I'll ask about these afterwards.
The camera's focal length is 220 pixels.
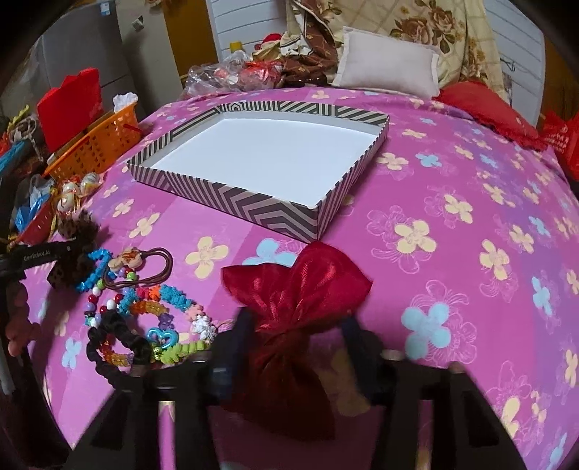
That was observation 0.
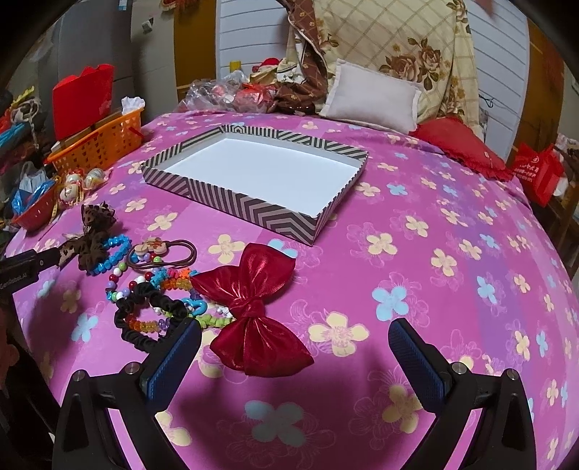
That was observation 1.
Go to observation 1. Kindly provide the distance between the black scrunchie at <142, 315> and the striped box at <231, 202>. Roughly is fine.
Straight line: 6 inches.
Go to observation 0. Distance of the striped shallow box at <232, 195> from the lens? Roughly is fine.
That's 6 inches.
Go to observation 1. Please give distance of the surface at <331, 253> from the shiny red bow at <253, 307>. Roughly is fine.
Close to 4 inches.
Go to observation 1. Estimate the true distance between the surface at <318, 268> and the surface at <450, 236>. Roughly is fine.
8 inches
